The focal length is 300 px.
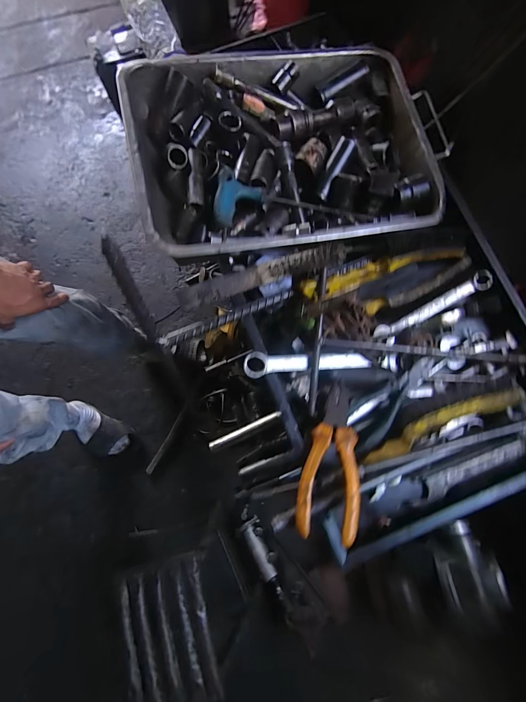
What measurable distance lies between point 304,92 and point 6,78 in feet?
6.31

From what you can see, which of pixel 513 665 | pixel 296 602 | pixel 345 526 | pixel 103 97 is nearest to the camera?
pixel 345 526

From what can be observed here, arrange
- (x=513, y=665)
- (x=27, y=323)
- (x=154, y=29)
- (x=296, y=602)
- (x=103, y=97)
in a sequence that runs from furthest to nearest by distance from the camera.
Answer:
(x=103, y=97) > (x=513, y=665) > (x=296, y=602) > (x=27, y=323) > (x=154, y=29)

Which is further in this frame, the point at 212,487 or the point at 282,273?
the point at 212,487

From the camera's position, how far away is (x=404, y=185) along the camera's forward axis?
0.41 meters

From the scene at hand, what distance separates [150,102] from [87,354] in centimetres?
91.5

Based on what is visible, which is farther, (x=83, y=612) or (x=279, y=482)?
(x=83, y=612)

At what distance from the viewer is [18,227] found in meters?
1.26

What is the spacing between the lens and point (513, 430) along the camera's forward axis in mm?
359

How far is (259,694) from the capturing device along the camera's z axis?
4.426ft

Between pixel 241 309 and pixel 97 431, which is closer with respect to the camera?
pixel 241 309

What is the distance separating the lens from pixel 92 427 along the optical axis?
97.3 cm

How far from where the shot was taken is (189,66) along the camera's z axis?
1.317 ft

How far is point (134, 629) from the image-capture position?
0.59 m

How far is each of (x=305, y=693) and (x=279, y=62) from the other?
2.06 metres

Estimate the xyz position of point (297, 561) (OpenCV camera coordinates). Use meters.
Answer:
(0.099, 0.606, 0.871)

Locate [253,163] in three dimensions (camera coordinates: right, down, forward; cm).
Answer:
(-1.2, -24.0, 38.8)

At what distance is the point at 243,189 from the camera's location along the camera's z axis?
0.37 metres

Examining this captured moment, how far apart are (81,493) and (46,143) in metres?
1.49

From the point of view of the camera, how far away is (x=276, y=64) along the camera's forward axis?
417 millimetres

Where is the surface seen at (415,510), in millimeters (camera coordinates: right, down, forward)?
(190, 199, 376)

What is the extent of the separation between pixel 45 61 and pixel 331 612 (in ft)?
8.71

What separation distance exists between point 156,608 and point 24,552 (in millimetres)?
725
